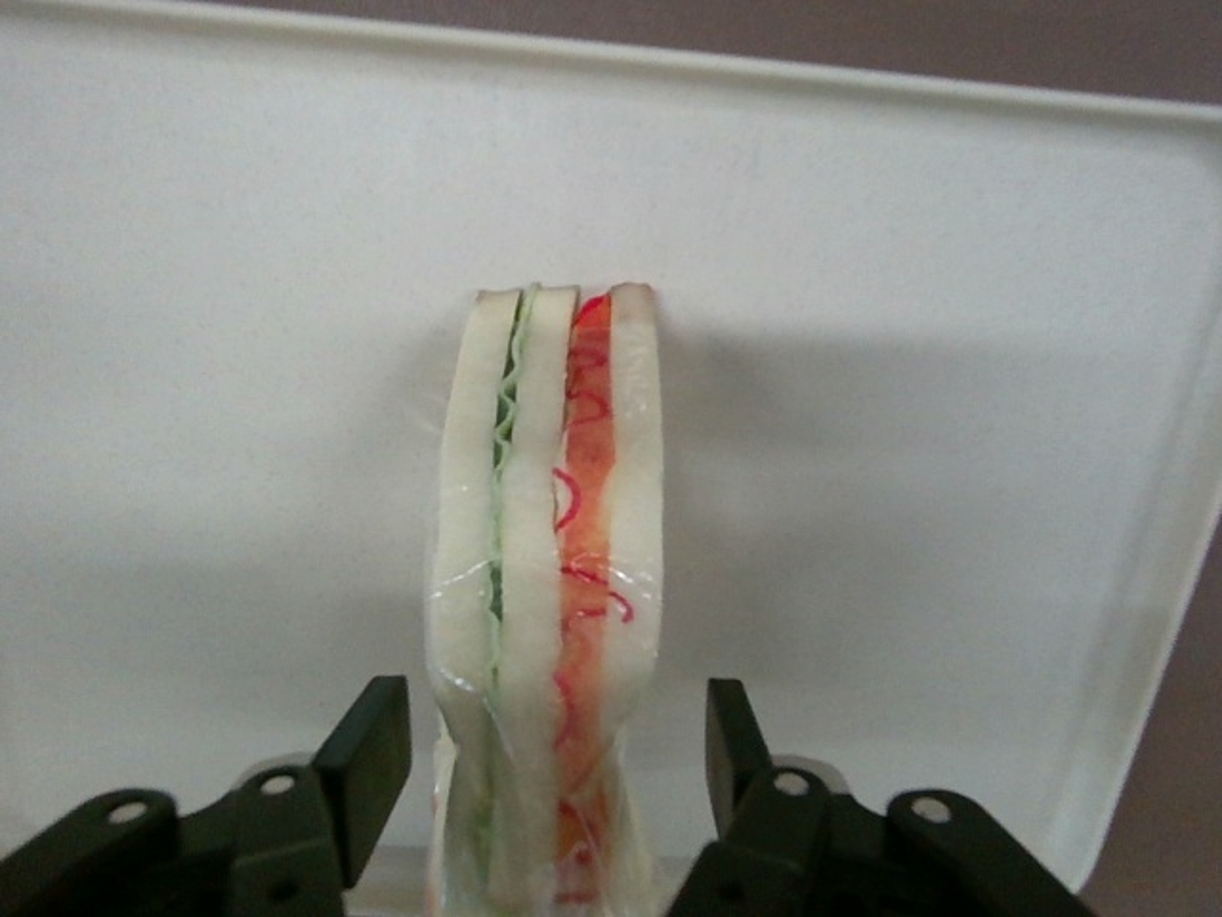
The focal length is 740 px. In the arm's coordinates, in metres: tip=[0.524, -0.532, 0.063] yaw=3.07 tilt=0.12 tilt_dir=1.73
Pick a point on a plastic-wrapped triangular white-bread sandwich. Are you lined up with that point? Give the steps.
Plastic-wrapped triangular white-bread sandwich: at (545, 600)
Going straight down, the gripper lands at: (561, 705)
Error right in the image ≈ -0.001 m
Error up in the image ≈ 0.036 m
Image right, in the arm's axes = (cos(yaw), sin(yaw)) = (cos(3.07), sin(3.07)) = (-0.997, 0.072)
Image up, in the arm's axes = (-sin(yaw), cos(yaw)) = (-0.072, -0.997)
Move = error right · image right + error up · image up = -0.001 · (-0.997, 0.072) + 0.036 · (-0.072, -0.997) = (-0.002, -0.036) m
Target = tip + move = (0.524, -0.532) + (-0.002, -0.036) = (0.522, -0.568) m
Distance to move = √((-0.002)² + (-0.036)²) = 0.036 m
Lined up (within 0.02 m)? 0.036 ≥ 0.02, so no
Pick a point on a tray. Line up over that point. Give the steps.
Tray: at (940, 287)
Going straight down, the gripper lands at: (561, 705)
Error right in the image ≈ 0.102 m
Error up in the image ≈ 0.086 m
Image right, in the arm's axes = (cos(yaw), sin(yaw)) = (cos(3.07), sin(3.07)) = (-0.997, 0.072)
Image up, in the arm's axes = (-sin(yaw), cos(yaw)) = (-0.072, -0.997)
Move = error right · image right + error up · image up = 0.102 · (-0.997, 0.072) + 0.086 · (-0.072, -0.997) = (-0.108, -0.078) m
Target = tip + move = (0.524, -0.532) + (-0.108, -0.078) = (0.416, -0.610) m
Distance to move = √((-0.108)² + (-0.078)²) = 0.133 m
Lined up to begin with (within 0.02 m)? 0.133 ≥ 0.02, so no
